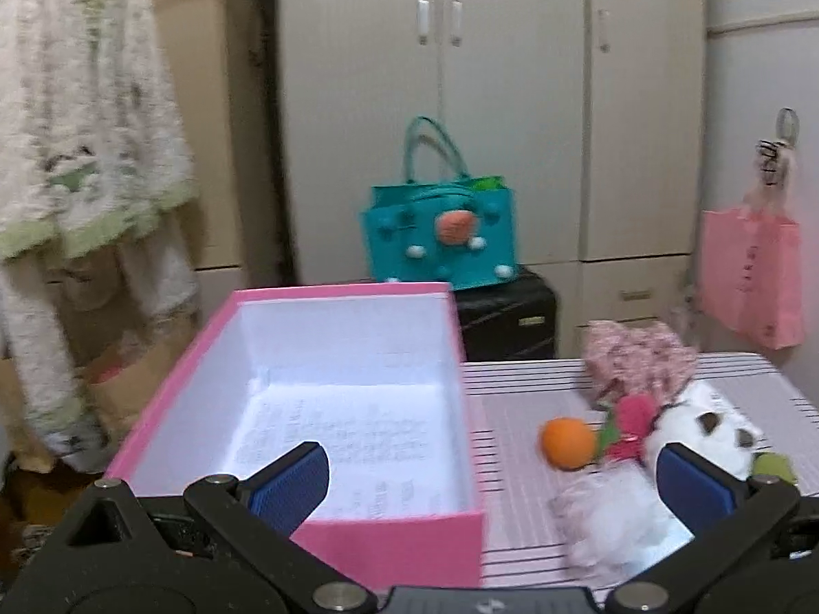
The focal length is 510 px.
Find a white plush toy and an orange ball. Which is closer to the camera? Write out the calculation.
White plush toy: pixel (701, 419), depth ≈ 34.0 cm
Orange ball: pixel (567, 441), depth ≈ 39.1 cm
Compare the depths: 34.0 < 39.1
Closer: white plush toy
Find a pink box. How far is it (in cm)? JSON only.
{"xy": [357, 370], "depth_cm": 49.0}
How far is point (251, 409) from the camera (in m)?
0.450
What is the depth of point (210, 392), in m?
0.366
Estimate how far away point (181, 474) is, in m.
0.298
